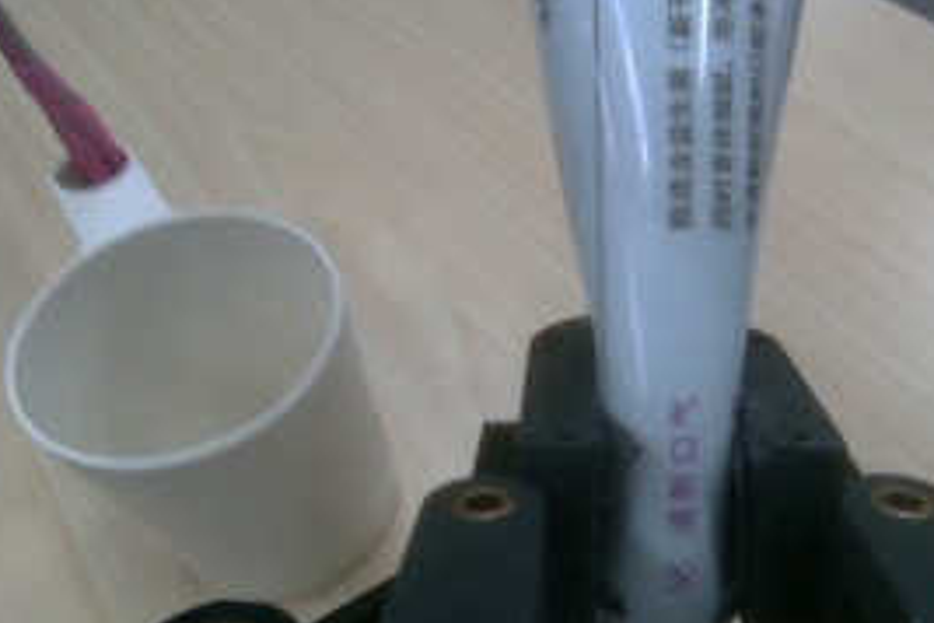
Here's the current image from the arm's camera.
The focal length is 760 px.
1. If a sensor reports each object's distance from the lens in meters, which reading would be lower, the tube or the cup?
the tube
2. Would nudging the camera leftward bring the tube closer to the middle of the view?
no
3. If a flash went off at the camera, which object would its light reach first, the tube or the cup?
the tube
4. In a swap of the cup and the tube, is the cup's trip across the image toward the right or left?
right
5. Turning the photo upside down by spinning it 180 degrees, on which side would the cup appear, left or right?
right
